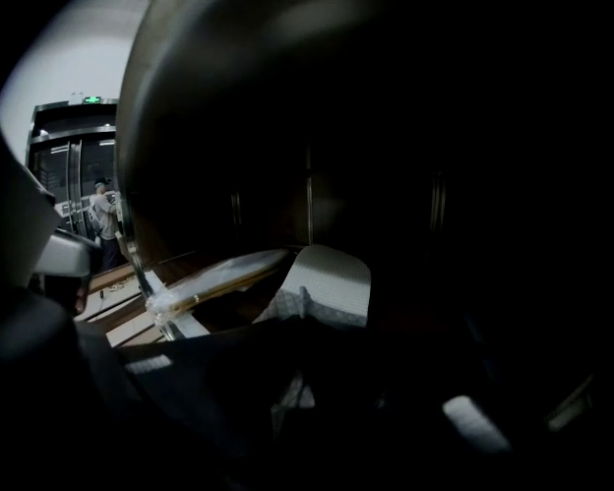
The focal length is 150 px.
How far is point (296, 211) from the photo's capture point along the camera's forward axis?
0.487m

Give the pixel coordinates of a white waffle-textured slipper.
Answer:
(327,281)

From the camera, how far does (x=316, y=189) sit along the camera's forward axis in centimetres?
44.1

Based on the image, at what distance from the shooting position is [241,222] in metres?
0.611

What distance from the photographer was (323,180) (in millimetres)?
424

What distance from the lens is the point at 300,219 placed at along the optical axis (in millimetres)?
486

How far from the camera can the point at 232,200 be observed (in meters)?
0.594

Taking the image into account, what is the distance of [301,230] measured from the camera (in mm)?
495

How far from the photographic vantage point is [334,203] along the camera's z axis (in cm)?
43.0
